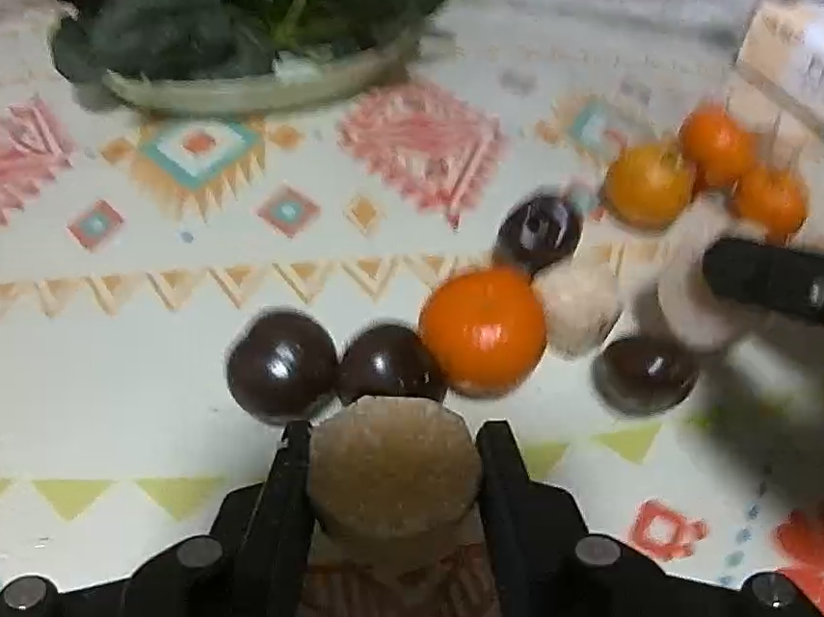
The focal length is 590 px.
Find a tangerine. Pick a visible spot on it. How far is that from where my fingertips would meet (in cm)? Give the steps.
Where the fingertips would meet: pixel (397, 438), depth ≈ 13.1 cm
Tangerine: pixel (481, 321), depth ≈ 14.7 cm
Ahead = object depth - fingertip depth = 14.7 - 13.1 = 1.6 cm
Right of the fingertips ≈ 2.1 cm
Down from the fingertips ≈ -2.6 cm
Straight-line distance = √(ahead² + right² + down²) = √(1.6² + 2.1² + (-2.6)²) = 3.7 cm
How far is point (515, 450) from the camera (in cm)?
10.9
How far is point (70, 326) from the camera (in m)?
0.17
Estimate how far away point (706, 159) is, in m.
0.23
